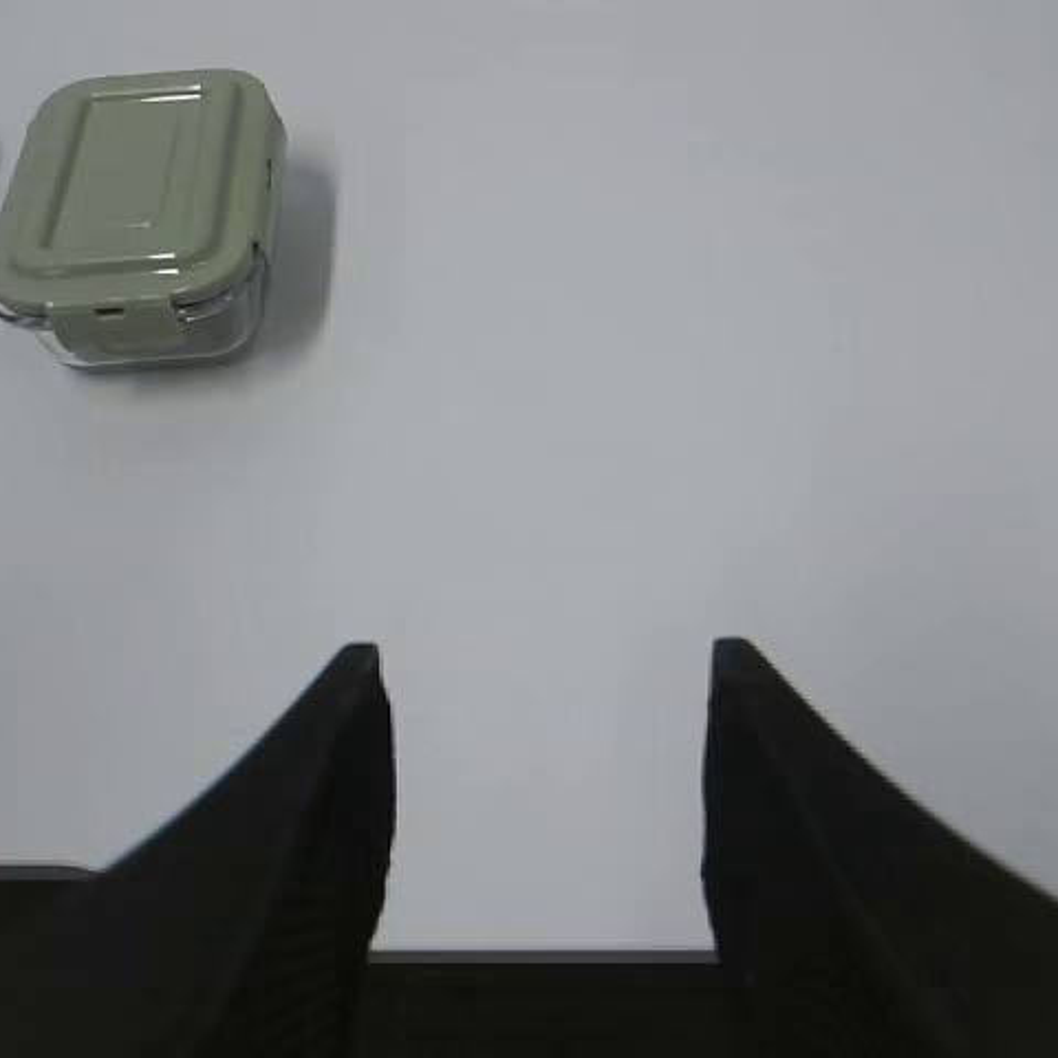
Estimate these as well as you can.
How wide is the lunch box seen at (135, 210), so I know how far to open the claw?
Approx. 4.1in
